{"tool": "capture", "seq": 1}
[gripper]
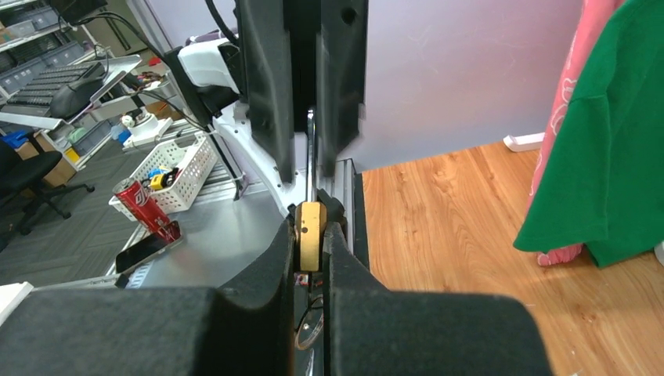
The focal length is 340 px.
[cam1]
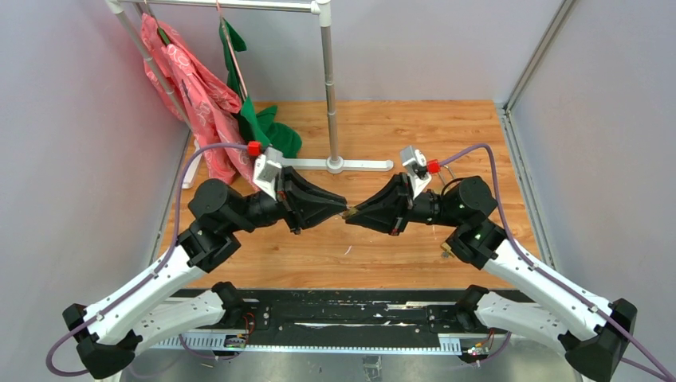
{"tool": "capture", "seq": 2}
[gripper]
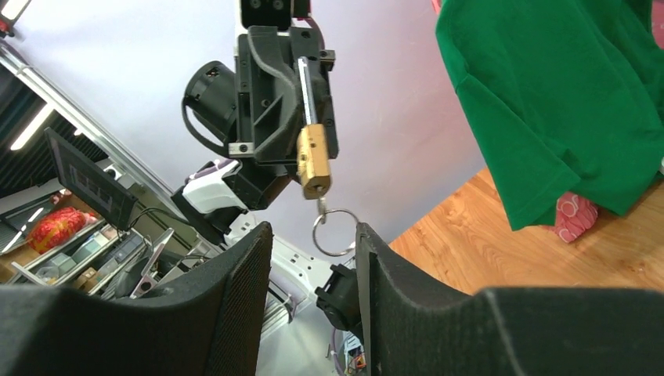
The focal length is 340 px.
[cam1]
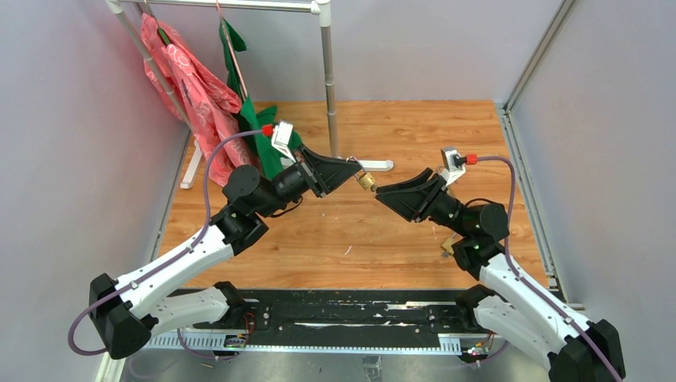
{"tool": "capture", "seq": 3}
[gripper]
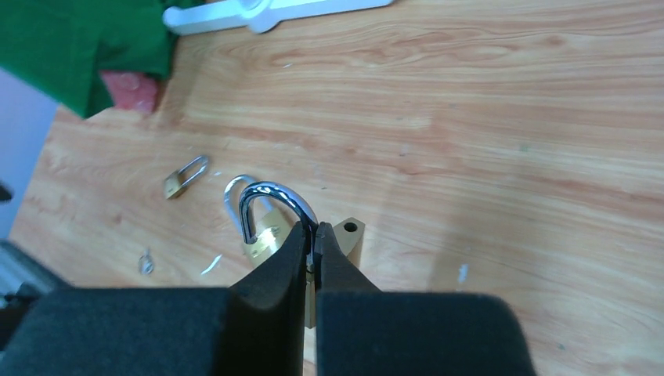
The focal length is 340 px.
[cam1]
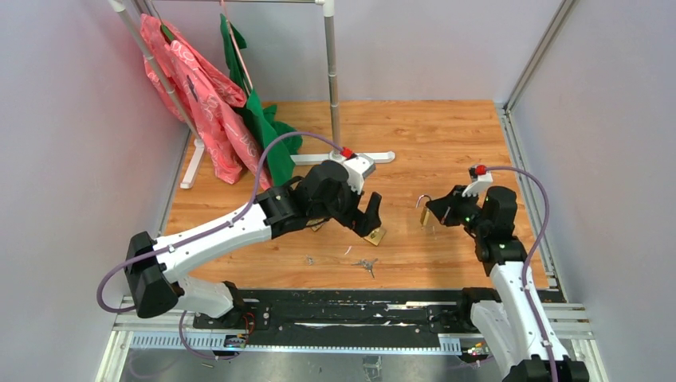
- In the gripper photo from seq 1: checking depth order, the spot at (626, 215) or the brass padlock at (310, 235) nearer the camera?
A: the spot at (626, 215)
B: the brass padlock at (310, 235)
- B: the brass padlock at (310, 235)
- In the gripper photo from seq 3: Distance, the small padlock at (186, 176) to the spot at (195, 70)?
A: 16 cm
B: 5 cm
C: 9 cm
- A: 16 cm
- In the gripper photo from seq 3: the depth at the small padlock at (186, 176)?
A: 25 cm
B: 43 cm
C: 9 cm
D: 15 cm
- B: 43 cm
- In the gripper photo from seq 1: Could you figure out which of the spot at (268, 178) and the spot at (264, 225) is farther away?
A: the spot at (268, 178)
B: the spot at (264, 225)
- B: the spot at (264, 225)
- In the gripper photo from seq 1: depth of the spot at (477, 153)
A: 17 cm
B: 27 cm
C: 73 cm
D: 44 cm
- C: 73 cm
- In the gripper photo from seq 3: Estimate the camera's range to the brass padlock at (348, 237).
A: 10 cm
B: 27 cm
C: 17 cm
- C: 17 cm
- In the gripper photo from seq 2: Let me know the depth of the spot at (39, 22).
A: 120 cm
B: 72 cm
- B: 72 cm
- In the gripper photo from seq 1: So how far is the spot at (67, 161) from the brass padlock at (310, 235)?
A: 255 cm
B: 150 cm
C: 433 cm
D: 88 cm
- C: 433 cm
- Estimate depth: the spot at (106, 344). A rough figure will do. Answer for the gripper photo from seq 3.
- 3 cm
